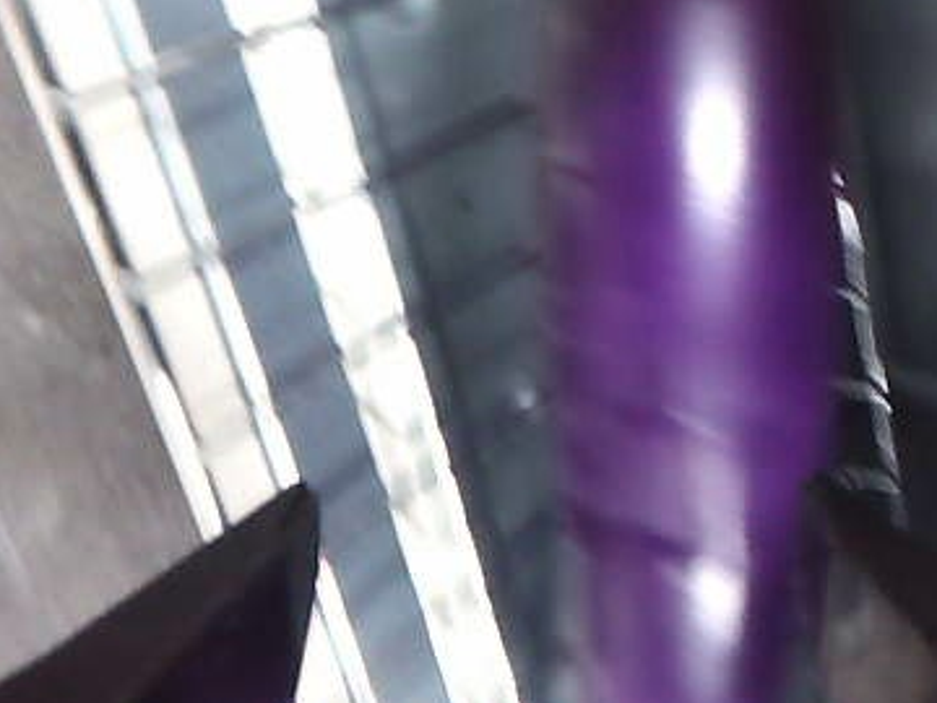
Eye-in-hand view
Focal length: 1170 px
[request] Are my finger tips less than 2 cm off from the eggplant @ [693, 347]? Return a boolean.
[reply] false
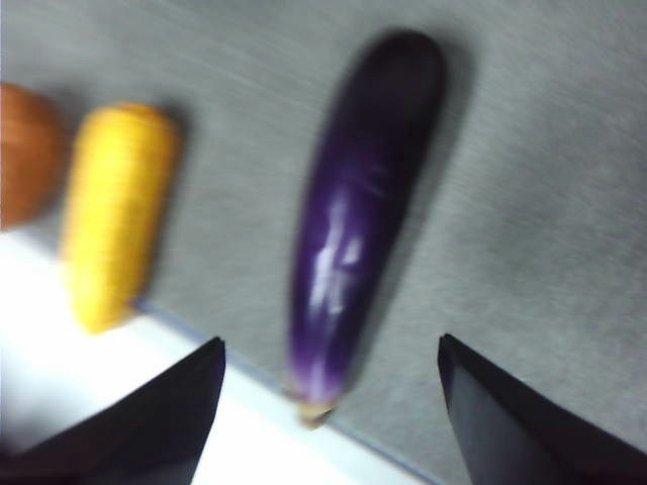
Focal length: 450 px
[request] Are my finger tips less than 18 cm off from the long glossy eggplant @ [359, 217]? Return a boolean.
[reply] true
